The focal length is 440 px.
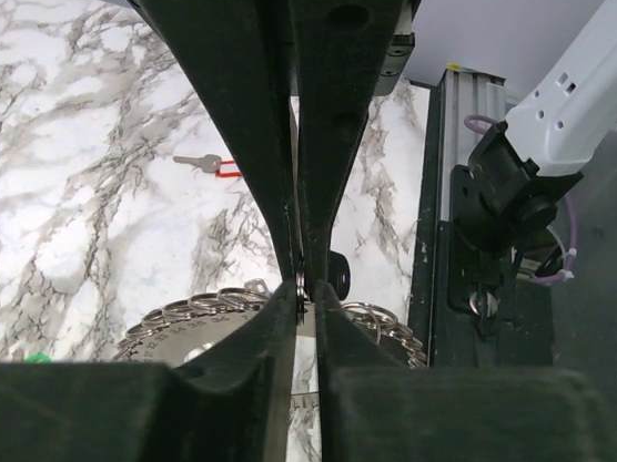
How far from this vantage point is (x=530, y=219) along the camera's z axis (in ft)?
1.24

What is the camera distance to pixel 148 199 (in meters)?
0.46

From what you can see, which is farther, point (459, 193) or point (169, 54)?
point (169, 54)

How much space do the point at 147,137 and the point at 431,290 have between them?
36.0cm

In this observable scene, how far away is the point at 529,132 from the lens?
0.35 metres

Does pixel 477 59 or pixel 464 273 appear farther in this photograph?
pixel 477 59

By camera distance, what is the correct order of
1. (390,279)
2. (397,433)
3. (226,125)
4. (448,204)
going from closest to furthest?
(397,433) → (226,125) → (390,279) → (448,204)

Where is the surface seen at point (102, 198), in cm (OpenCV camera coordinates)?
(-21.0, -3.3, 45.1)

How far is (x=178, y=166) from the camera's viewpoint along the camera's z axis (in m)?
0.49

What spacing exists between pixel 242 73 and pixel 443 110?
1.876 feet

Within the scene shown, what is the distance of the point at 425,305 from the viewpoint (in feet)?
1.45

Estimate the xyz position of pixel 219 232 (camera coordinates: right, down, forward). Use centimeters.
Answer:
(-9.1, 0.1, 44.8)

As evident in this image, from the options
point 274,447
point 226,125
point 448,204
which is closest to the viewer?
point 274,447

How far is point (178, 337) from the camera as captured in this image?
0.596 ft

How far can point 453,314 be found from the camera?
433mm

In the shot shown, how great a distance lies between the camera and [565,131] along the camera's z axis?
0.32 metres

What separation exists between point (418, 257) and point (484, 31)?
36.0 cm

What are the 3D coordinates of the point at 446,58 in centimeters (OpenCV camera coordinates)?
(20.9, -26.1, 65.0)

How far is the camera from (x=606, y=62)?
0.28 m

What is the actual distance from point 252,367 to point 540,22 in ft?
2.20

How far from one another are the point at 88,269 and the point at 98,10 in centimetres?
41.6

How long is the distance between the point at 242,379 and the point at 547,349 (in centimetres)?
44.3
